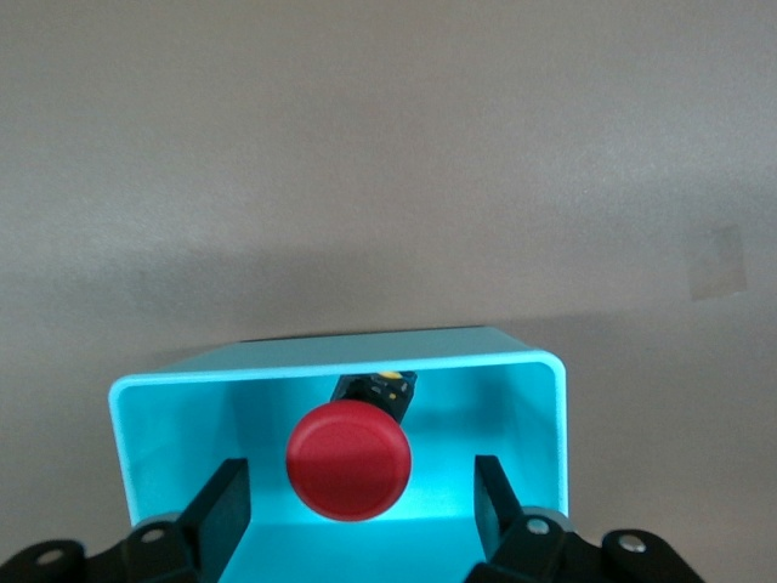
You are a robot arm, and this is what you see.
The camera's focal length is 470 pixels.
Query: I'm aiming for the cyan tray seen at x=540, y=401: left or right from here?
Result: Right.
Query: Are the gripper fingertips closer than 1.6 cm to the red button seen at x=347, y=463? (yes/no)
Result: No.
